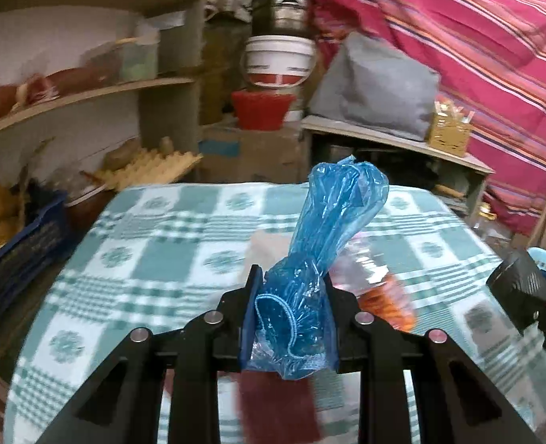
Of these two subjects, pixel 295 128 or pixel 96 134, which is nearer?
pixel 96 134

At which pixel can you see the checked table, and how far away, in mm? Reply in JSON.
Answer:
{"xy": [148, 236], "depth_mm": 334}

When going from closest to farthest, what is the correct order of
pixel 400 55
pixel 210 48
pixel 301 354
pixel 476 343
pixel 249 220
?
pixel 301 354
pixel 476 343
pixel 249 220
pixel 400 55
pixel 210 48

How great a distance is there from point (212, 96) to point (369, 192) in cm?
92.0

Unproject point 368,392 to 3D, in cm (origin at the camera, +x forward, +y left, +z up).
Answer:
(4.6, -2.2, -4.2)

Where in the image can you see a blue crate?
(21,244)

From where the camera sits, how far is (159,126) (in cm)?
76.8

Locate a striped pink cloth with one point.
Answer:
[486,57]

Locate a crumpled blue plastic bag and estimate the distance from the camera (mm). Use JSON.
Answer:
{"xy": [319, 244], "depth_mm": 108}

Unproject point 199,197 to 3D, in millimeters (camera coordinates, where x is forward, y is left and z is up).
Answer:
(433, 134, 44)

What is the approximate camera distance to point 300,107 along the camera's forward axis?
975 mm

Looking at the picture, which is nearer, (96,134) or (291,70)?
(96,134)

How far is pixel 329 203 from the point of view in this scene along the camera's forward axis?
4.19 inches

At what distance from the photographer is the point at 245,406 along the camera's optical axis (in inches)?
5.68

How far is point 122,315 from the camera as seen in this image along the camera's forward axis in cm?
21.8

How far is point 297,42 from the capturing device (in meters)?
0.779

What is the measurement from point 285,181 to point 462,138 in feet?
2.208

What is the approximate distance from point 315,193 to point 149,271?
0.256 metres

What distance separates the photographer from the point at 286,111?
0.797m

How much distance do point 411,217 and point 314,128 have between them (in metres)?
0.486

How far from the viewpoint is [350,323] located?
0.074m
